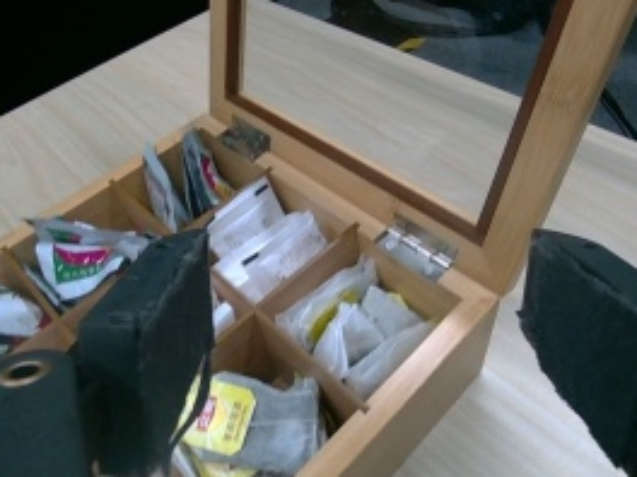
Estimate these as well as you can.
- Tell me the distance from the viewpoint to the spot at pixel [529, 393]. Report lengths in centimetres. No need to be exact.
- 28 cm, roughly.
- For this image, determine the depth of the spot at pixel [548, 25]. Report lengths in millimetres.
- Looks like 185 mm.
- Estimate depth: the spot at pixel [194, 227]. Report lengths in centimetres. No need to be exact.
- The depth is 29 cm.
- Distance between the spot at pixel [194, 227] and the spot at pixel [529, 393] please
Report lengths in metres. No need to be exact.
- About 0.20 m.
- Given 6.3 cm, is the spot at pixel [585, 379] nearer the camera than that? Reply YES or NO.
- NO
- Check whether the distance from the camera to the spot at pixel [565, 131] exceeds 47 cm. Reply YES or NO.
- NO
